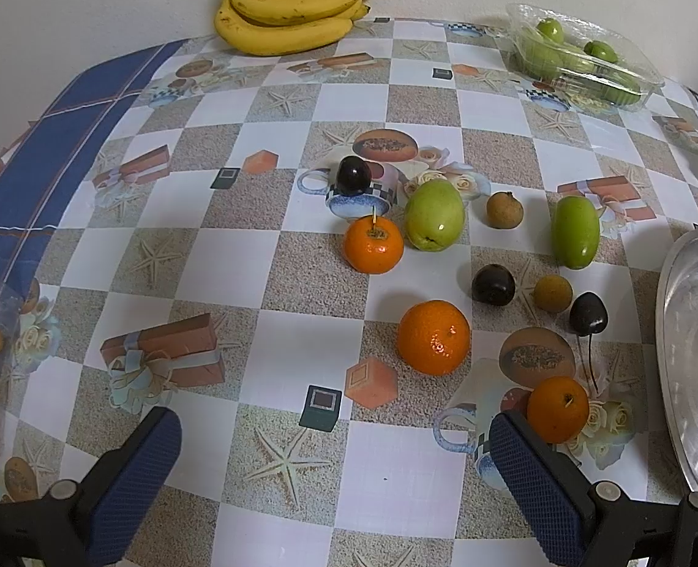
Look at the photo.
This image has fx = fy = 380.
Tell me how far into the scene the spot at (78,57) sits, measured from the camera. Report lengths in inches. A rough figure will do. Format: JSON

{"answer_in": 18}

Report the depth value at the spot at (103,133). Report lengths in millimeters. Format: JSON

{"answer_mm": 355}

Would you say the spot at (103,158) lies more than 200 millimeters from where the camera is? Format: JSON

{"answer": true}

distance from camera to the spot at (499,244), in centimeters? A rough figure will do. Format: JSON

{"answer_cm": 24}

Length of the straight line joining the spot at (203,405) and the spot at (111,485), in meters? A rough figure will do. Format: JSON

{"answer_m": 0.15}

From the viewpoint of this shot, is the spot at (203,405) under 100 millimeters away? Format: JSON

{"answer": false}

